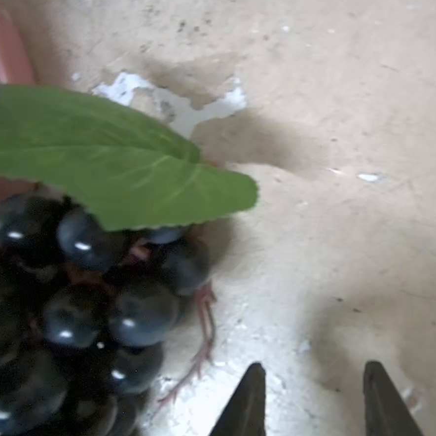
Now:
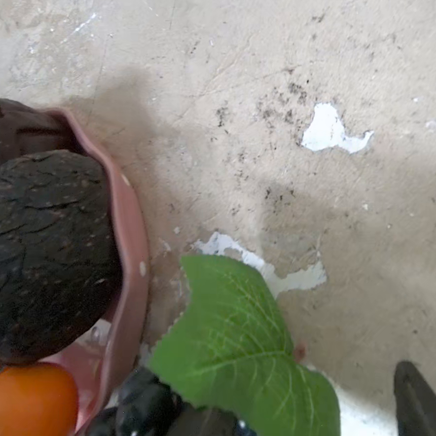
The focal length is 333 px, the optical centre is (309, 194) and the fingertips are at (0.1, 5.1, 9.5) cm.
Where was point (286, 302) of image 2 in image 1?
[203, 133]
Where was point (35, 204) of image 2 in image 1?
out of view
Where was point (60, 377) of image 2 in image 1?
out of view
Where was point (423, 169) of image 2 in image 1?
out of view
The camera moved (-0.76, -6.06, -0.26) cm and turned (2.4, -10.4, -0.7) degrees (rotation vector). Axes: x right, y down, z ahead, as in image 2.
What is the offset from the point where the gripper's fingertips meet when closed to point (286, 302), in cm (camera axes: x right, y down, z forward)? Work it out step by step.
Same point in image 1: (203, 133)
Lens distortion: small
With the camera's turn undone = (203, 133) rotated by (-2.4, 10.4, 0.7) degrees = (268, 149)
Shift in y = 149 − 302 = -153 px
Pixels from centre = 149 − 194 = -45 px
Depth = (focal length × move down − pixels from centre × move ahead) / shift = (333 × (-6.06) − (-45) × (-0.26)) / (-153) = (-2017.98 − 11.7) / (-153) = -2029.68 / (-153) = 13.3 cm
Right of the camera ≈ -0.9 cm
Down from the camera ≈ 4.0 cm
From the fingertips = (right, down, depth) − fingertips = (-0.9, 4.0, 13.3) − (0.1, 5.1, 9.5) = (-1.0, -1.1, 3.8) cm
Between the fingers? no
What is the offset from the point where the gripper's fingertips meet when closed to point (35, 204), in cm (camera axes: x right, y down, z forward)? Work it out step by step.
Same point in image 1: out of view, so can't triangulate
Depth ≈ 12.5 cm
Right of the camera = (x − centre x) × depth / focal length = (35 − 309) × 12.5 / 333 = -10.3 cm
Down from the camera = (y − centre y) × depth / focal length = (204 − 194) × 12.5 / 333 = 0.4 cm
From the fingertips = (right, down, depth) − fingertips = (-10.3, 0.4, 12.5) − (0.1, 5.1, 9.5) = (-10.4, -4.7, 3.0) cm
Between the fingers? no
